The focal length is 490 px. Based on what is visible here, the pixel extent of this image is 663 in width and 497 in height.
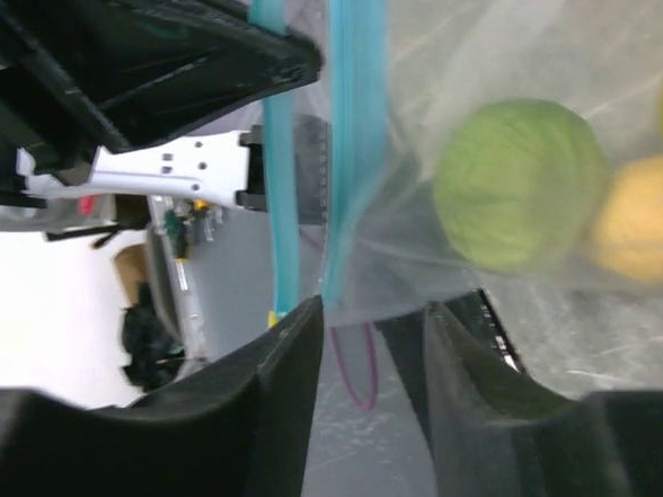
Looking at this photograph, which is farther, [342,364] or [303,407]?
[342,364]

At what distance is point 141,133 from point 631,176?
238mm

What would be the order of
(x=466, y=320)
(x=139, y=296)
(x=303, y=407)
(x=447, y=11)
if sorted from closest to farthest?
(x=303, y=407)
(x=466, y=320)
(x=447, y=11)
(x=139, y=296)

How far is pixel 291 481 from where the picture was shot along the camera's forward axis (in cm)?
10.5

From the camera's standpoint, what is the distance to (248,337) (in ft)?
2.319

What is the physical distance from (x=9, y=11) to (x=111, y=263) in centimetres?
293.4

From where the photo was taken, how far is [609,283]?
0.310 meters

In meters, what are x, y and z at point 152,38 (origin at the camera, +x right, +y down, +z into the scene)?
(-0.061, -0.072, 0.176)

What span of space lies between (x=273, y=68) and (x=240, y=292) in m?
0.566

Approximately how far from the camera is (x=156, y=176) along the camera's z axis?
41.0cm

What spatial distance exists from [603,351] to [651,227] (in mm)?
115

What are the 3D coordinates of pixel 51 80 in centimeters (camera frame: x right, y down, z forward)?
(-9.1, -5.5, 17.1)

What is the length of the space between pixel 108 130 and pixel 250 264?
52.4 centimetres

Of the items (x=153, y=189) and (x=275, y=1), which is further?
(x=153, y=189)

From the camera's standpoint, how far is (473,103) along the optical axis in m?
0.412

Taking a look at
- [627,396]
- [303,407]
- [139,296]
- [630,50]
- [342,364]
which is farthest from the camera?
[139,296]

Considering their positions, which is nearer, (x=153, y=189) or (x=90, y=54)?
(x=90, y=54)

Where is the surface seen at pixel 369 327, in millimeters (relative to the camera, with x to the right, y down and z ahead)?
(40, 81, 500)

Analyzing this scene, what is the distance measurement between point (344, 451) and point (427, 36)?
432mm

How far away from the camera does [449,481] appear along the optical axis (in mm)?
83

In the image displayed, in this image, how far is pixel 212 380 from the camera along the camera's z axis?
87 millimetres

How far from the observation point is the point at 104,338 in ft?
8.655

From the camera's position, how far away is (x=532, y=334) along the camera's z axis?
1.170ft
